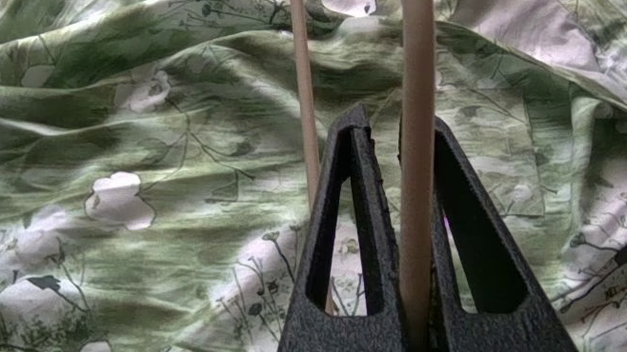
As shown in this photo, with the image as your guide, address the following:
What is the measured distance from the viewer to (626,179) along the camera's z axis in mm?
386

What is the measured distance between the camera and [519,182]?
0.401m

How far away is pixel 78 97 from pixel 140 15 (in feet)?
0.234

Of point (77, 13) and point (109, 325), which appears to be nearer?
point (109, 325)

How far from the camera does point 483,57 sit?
445mm

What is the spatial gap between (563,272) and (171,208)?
0.251 metres

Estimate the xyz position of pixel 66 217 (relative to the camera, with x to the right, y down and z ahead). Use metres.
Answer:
(-0.155, 0.026, 0.393)

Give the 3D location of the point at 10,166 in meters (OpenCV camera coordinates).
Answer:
(-0.201, -0.007, 0.415)

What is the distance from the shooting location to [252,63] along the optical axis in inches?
16.86

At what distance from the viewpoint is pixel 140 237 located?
39.5 cm

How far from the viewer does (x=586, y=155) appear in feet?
1.228

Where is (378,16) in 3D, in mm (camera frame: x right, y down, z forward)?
(49, -118, 444)

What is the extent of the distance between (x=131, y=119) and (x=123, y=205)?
0.062m

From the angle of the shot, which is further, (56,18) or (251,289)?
(56,18)

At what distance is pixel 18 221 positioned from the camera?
403mm

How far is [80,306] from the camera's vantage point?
1.203ft

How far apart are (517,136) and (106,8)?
0.326 meters

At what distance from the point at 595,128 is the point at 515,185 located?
0.064 m

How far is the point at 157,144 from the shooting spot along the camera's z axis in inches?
16.42

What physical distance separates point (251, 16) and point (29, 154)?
0.584ft

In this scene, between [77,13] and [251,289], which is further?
[77,13]
